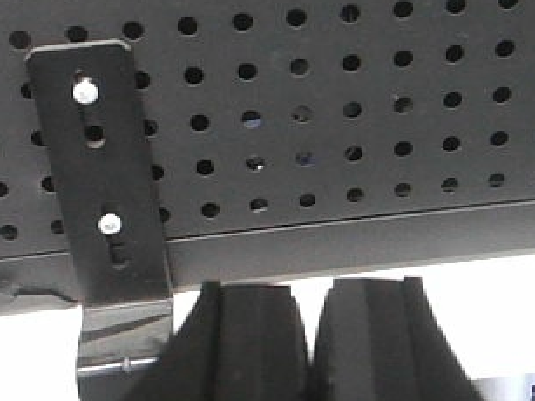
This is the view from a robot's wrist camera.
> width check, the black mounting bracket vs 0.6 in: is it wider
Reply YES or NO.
YES.
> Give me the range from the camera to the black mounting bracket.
10.4 in.
